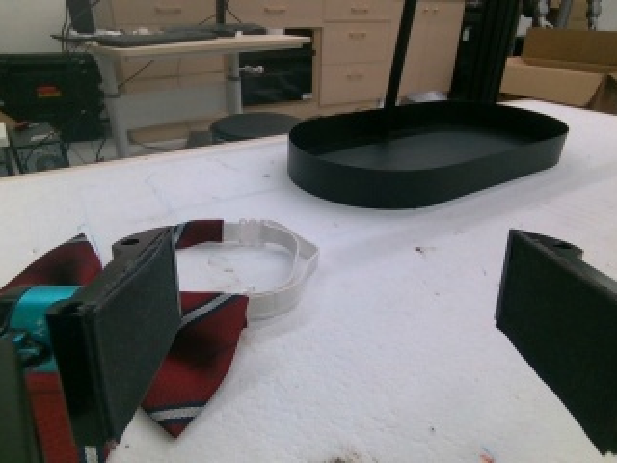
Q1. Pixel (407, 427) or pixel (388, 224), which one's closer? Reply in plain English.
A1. I'd say pixel (407, 427).

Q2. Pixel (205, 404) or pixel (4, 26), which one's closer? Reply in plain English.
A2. I'd say pixel (205, 404).

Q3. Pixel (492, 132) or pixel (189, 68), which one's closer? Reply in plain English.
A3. I'd say pixel (492, 132).

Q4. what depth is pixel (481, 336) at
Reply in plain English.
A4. About 193 millimetres from the camera.

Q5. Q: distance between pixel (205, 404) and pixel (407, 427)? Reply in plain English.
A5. Roughly 75 millimetres.

